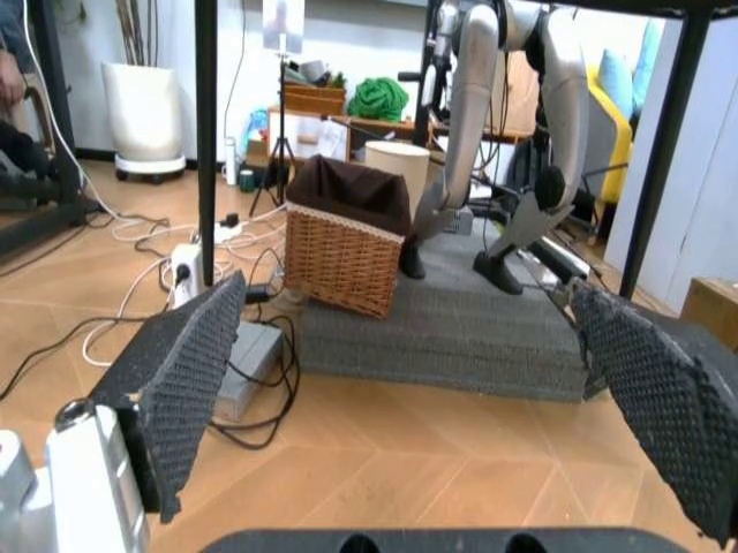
Measure the grey mat at (461, 333) to pixel (551, 184), straight line.
(A) 15.6 inches
(B) 22.3 inches
(C) 7.6 inches
(D) 10.9 inches
(A)
Measure pixel (518, 497) to the wicker basket at (345, 248), straight line.
(A) 13.6 inches
(B) 22.1 inches
(B)
Measure pixel (637, 76) to pixel (96, 490), straight line.
(A) 345.0 inches
(B) 196.6 inches
(C) 605.3 inches
(D) 112.0 inches
(D)
Measure pixel (615, 169) to pixel (60, 218), straight line.
(A) 99.1 inches
(B) 155.0 inches
(C) 63.4 inches
(A)
How much distance separates the camera from the grey mat at (461, 333)?
(A) 20.7 inches
(B) 38.2 inches
(B)
